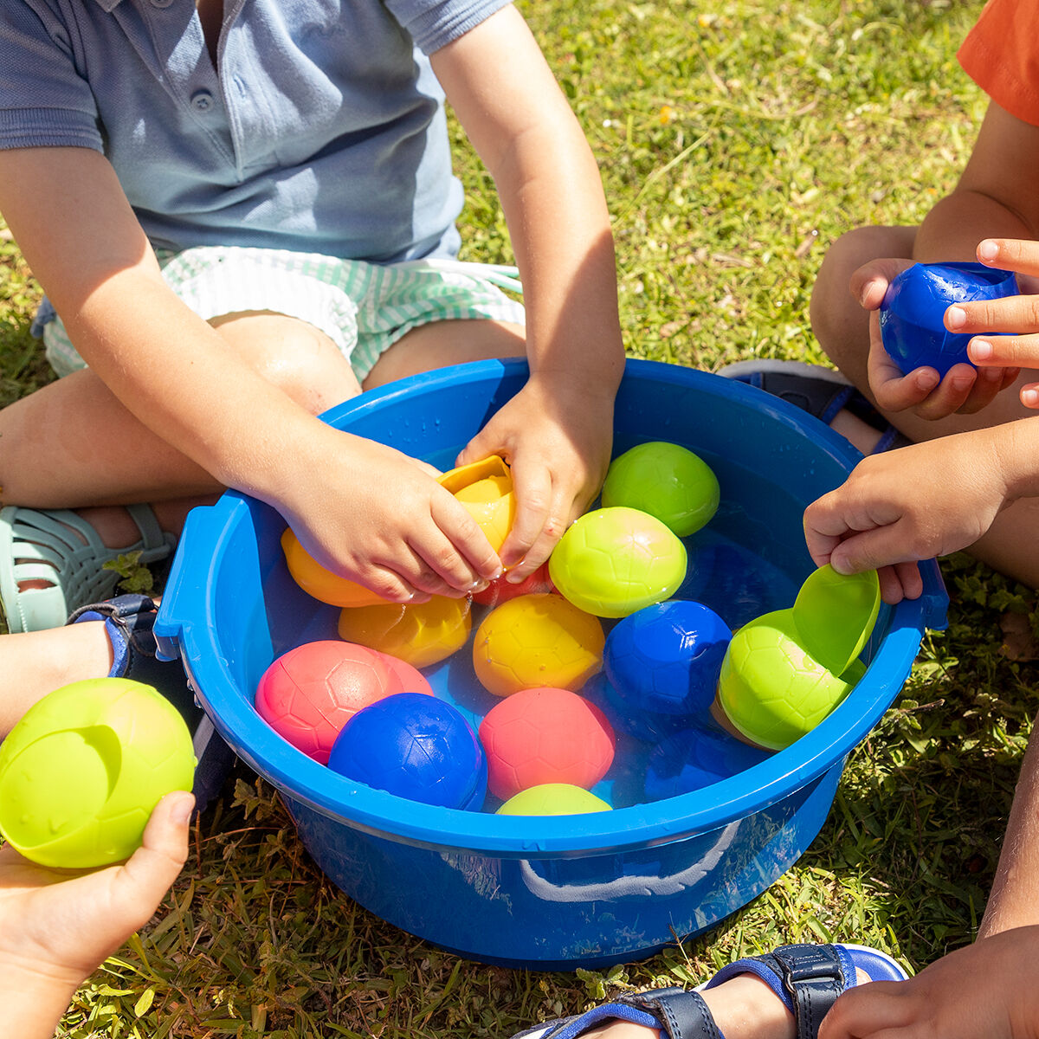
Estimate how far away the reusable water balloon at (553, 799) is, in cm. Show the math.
Edge pixels: (497, 810), (611, 805)
True size ≈ 4.8 cm
Size in pixels = √((611 − 497)² + (810 − 805)²) = 114 px
Focal length ≈ 1410 px
Distance = focal length × true size ÷ size in pixels = 1410 × 4.8 ÷ 114 = 59.4 cm
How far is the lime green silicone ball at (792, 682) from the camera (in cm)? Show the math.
Edge pixels: (734, 634), (816, 726)
True size ≈ 5.1 cm
Size in pixels = √((816 − 734)² + (726 − 634)²) = 123 px
Distance = focal length × true size ÷ size in pixels = 1410 × 5.1 ÷ 123 = 58.5 cm
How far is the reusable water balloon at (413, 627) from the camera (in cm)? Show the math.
Edge pixels: (340, 636), (471, 618)
True size ≈ 6.4 cm
Size in pixels = √((471 − 340)² + (636 − 618)²) = 132 px
Distance = focal length × true size ÷ size in pixels = 1410 × 6.4 ÷ 132 = 68.4 cm
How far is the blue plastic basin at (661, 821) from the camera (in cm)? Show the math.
Edge pixels: (154, 623), (946, 623)
True size ≈ 32.6 cm
Size in pixels = 946 − 154 = 792 px
Distance = focal length × true size ÷ size in pixels = 1410 × 32.6 ÷ 792 = 58.0 cm
